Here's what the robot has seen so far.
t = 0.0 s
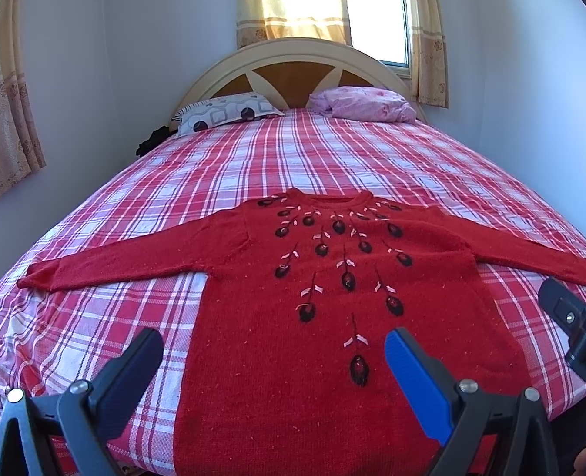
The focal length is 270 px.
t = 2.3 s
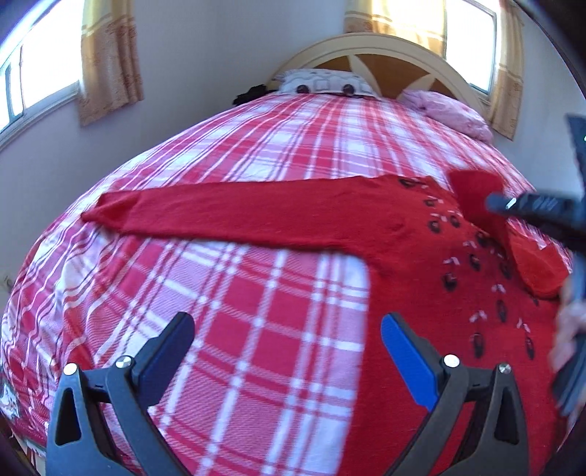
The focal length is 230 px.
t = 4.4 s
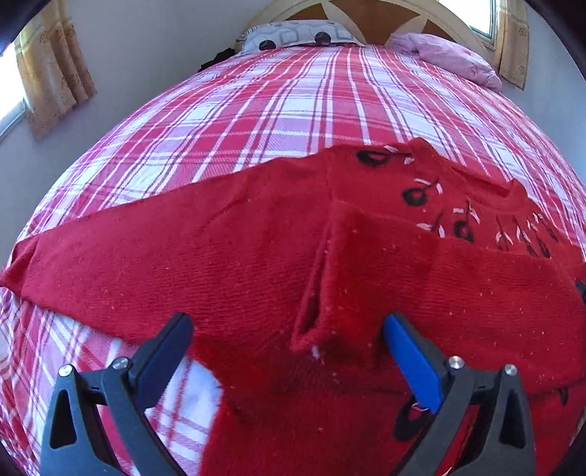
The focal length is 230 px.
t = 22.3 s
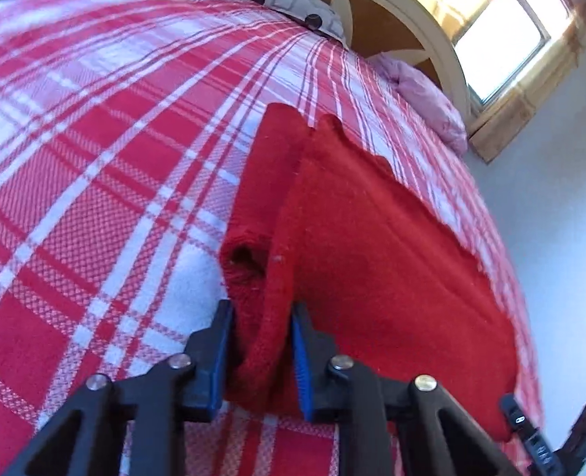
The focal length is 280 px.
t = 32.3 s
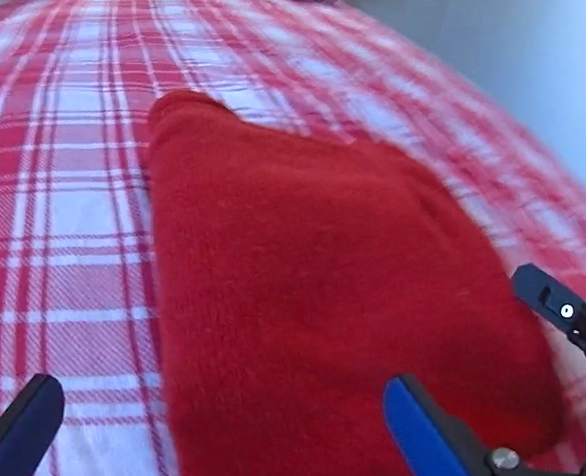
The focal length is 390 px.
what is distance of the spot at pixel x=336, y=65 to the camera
Around 1.9 feet
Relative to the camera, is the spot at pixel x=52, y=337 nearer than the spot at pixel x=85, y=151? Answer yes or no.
Yes
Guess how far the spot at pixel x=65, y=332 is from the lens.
Around 0.5 feet
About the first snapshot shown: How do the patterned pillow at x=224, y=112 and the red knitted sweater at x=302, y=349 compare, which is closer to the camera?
The red knitted sweater
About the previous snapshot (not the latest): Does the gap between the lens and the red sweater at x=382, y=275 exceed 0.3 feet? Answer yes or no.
Yes
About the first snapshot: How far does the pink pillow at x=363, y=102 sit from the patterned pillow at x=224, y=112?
Around 2.5 feet
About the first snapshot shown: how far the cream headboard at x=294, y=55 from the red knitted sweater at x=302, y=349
Around 6.2 feet
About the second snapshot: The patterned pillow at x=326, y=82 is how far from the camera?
Around 3.3 feet
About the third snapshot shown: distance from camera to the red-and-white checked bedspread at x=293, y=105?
Around 0.9 feet
